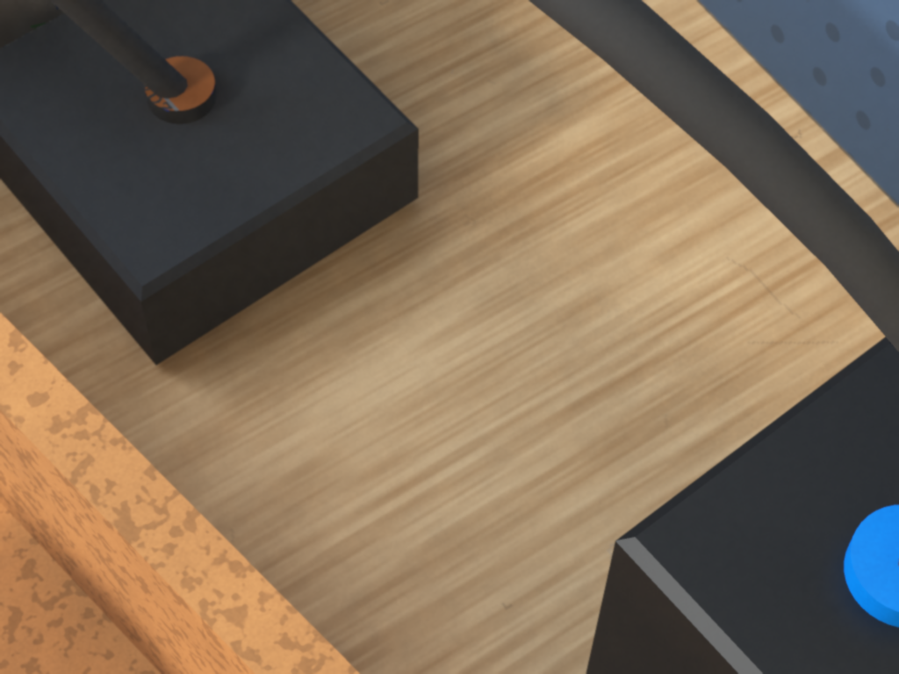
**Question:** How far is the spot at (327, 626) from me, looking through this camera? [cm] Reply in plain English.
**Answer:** 39.9 centimetres, roughly.

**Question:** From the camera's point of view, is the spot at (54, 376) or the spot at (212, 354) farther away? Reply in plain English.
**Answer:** The spot at (212, 354) is further.

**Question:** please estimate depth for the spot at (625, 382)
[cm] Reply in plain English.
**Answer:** Approximately 43.3 centimetres.

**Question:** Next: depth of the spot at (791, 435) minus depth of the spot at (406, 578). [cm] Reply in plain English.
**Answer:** Close to -11.8 centimetres.

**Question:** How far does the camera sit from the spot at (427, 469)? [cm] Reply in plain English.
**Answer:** Roughly 42.0 centimetres.

